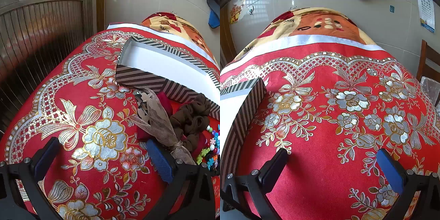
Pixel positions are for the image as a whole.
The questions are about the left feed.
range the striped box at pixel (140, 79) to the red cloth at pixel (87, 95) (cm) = 8.5
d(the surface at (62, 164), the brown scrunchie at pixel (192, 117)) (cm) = 16.1
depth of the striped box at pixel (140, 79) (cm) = 15.3
